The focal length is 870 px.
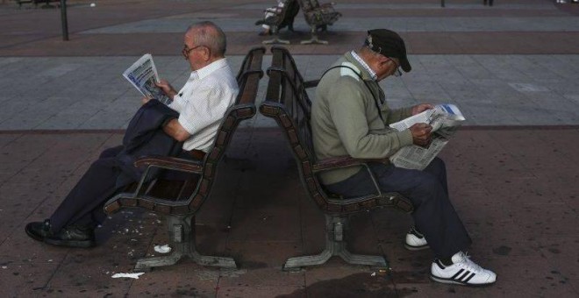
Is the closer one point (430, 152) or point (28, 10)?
point (430, 152)

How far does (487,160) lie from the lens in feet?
22.3

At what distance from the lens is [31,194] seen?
600cm

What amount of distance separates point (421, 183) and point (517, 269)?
2.50 feet

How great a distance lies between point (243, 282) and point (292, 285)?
0.86 ft

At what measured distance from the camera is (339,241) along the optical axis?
15.3 ft

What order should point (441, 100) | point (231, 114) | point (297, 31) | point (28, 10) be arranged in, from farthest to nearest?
point (28, 10), point (297, 31), point (441, 100), point (231, 114)

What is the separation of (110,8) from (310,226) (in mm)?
19070

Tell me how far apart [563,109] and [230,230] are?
465 centimetres

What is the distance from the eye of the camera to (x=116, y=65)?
1177cm

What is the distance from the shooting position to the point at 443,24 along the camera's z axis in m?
16.7

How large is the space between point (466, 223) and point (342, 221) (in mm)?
1143

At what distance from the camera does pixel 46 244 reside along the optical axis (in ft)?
16.5

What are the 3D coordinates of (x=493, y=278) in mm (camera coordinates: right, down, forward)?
(1051, 667, 4465)

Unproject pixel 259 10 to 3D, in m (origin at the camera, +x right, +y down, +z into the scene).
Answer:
(-0.72, -3.30, 20.72)

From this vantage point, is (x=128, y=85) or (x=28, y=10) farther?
(x=28, y=10)

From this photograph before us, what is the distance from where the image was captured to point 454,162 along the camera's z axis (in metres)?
6.79

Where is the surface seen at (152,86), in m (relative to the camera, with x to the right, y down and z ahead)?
(-0.83, -0.38, 5.23)

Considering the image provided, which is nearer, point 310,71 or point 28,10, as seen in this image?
point 310,71

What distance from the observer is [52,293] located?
4.40 metres

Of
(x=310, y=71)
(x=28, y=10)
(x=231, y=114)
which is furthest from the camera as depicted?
(x=28, y=10)

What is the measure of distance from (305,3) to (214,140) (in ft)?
32.6

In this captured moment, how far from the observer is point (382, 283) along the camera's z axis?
4520mm
